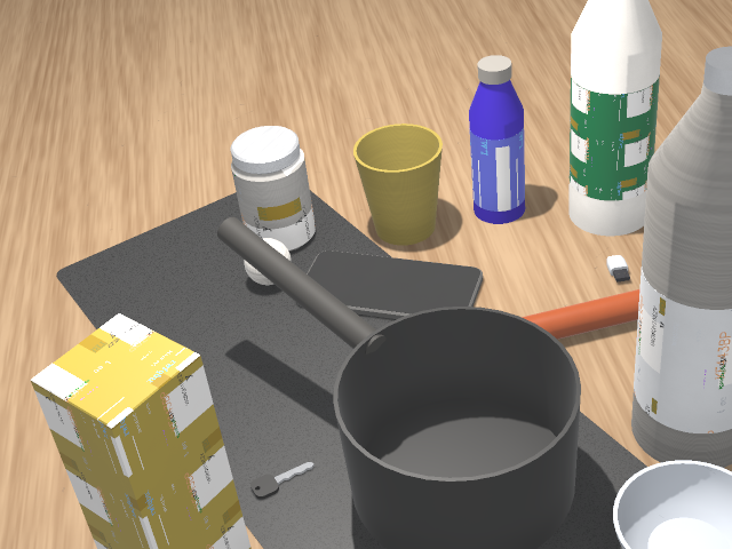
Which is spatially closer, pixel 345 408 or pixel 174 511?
pixel 174 511

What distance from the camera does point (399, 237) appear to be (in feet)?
3.46

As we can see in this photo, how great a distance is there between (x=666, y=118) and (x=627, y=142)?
23.6 centimetres

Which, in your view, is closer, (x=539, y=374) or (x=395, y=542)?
(x=395, y=542)

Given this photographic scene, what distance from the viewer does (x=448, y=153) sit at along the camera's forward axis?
117.9 cm

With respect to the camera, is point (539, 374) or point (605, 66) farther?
point (605, 66)

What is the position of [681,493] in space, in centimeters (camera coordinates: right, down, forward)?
(22.0, 15.3, 78.2)

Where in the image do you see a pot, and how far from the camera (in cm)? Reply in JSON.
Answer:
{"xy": [445, 416], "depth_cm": 87.7}

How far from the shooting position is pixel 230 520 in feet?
2.46

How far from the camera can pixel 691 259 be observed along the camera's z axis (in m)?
0.70

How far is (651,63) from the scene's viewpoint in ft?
3.09

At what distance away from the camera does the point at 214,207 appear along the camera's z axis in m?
1.14

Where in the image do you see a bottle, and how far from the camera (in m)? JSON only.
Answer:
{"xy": [709, 270], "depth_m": 0.701}

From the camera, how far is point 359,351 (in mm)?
816

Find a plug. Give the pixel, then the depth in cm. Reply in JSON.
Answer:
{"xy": [618, 268], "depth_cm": 99.1}

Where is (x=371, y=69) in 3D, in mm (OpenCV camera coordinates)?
(6, -245, 1341)

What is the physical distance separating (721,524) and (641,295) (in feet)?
0.55

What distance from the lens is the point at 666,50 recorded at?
4.278ft

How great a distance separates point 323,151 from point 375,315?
28.6cm

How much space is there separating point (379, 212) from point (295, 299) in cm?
20.8
